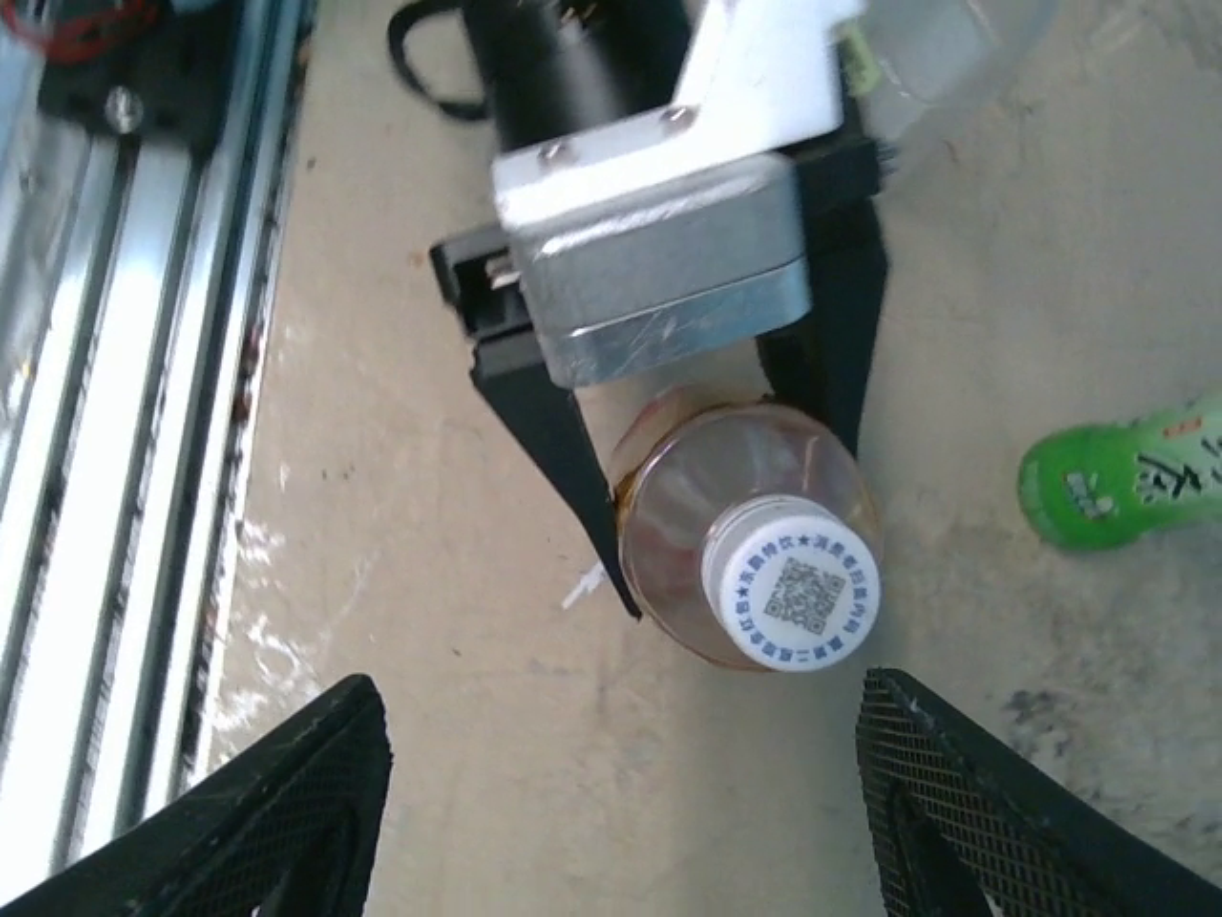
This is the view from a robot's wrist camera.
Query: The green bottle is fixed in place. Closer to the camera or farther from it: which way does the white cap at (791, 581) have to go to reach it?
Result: farther
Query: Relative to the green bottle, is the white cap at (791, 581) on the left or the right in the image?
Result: left
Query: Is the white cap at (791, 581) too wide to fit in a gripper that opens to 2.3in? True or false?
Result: false
